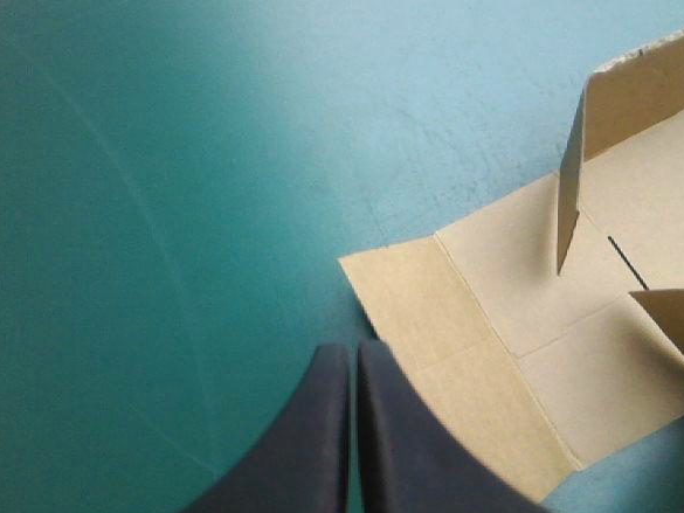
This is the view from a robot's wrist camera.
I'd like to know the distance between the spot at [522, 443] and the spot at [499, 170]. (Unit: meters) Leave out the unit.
0.190
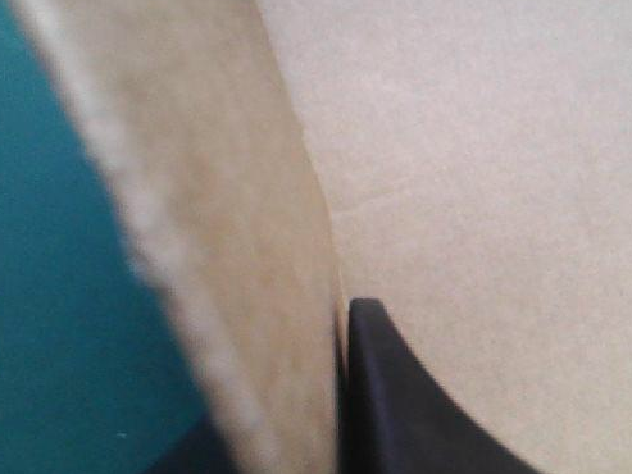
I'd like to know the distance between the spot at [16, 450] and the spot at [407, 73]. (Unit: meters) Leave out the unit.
0.179
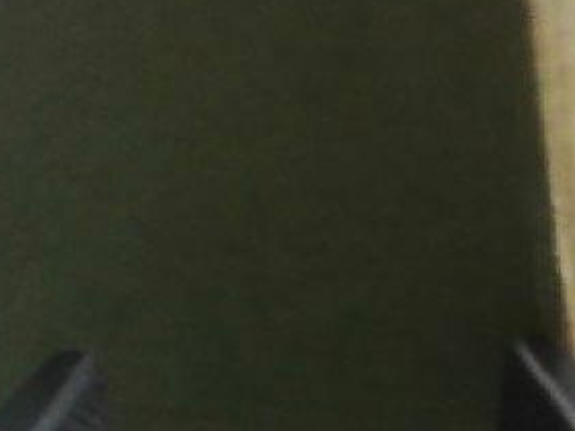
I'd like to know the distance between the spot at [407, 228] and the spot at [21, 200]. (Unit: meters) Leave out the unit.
0.063
